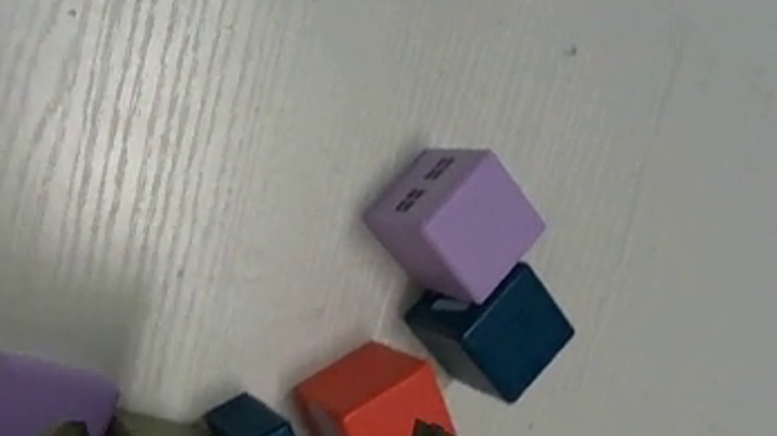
Input: narrower than 3 inches, the purple cube seen at x=454, y=220? Return a boolean.
Output: True
Input: How far does the camera sit from the purple cube seen at x=454, y=220, in inches? Round it. Spell it out.
Output: Nine inches
Input: How distant is the red-orange cube seen at x=365, y=401 from the purple cube seen at x=454, y=220, in inches? Round it. Spell it out.
Output: Two inches
